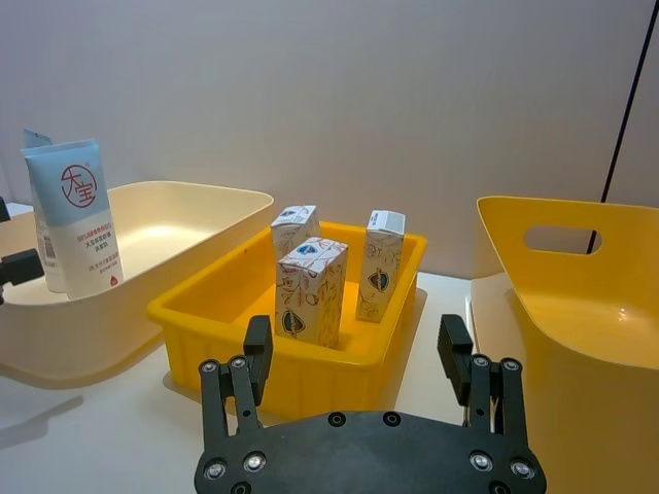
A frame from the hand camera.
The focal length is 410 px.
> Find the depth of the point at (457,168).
~47 cm
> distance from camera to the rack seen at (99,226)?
I don't see any rack in this image.
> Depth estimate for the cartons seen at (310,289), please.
~30 cm
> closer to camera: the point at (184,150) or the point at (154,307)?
The point at (154,307)
